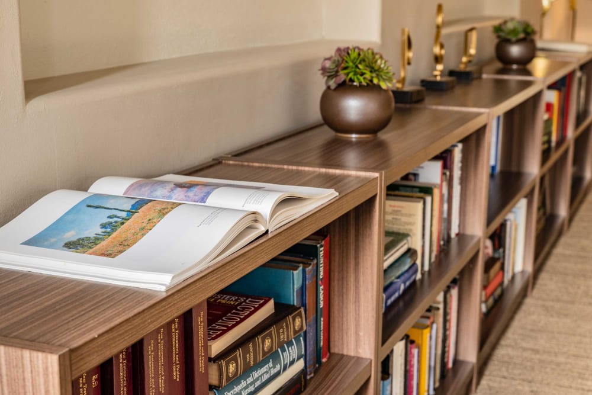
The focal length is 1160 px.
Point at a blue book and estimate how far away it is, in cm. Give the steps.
Location: (272, 283)
Opposite edges: (227, 286), (302, 284)
Size in the image = sqrt((302 - 227)^2 + (286 - 284)^2) = 75 px
Real size ≈ 12.3 cm
Distance = focal length * real size / size in the image = 1160 * 12.3 / 75 = 190.2 cm
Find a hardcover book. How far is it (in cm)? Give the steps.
Location: (257, 344)
Opposite edges: (209, 380), (302, 309)
Size in the image = sqrt((302 - 209)^2 + (380 - 309)^2) = 117 px
Real size ≈ 17.6 cm
Distance = focal length * real size / size in the image = 1160 * 17.6 / 117 = 174.5 cm
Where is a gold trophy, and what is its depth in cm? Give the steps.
Location: (400, 83)
Opposite edges: (404, 28), (408, 103)
Size in the image = sqrt((408 - 404)^2 + (103 - 28)^2) = 75 px
Real size ≈ 18.8 cm
Distance = focal length * real size / size in the image = 1160 * 18.8 / 75 = 290.8 cm
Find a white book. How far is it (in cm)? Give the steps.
Location: (407, 222)
Opposite edges: (393, 195), (428, 267)
Size in the image = sqrt((428 - 393)^2 + (267 - 195)^2) = 80 px
Real size ≈ 17.5 cm
Distance = focal length * real size / size in the image = 1160 * 17.5 / 80 = 253.8 cm
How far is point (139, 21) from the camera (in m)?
2.124
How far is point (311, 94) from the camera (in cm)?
259.0
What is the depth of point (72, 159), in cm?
178.3
